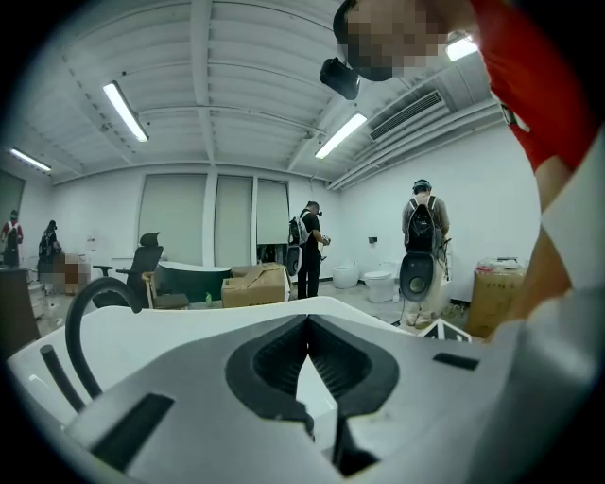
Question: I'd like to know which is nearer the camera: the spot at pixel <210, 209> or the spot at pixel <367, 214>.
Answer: The spot at pixel <210, 209> is closer.

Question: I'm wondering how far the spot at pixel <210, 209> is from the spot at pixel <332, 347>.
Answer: 3.45 meters or so.

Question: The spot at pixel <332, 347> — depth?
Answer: About 0.07 meters from the camera.

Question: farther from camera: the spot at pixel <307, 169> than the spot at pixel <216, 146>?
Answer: yes

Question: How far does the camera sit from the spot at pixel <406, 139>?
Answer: Looks like 1.74 meters.

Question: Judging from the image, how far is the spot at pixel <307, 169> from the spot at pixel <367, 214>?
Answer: About 1.89 meters apart.

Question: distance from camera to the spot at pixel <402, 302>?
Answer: It's about 2.00 meters away.

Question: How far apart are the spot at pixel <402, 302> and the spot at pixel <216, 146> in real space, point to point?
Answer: Around 4.57 meters.

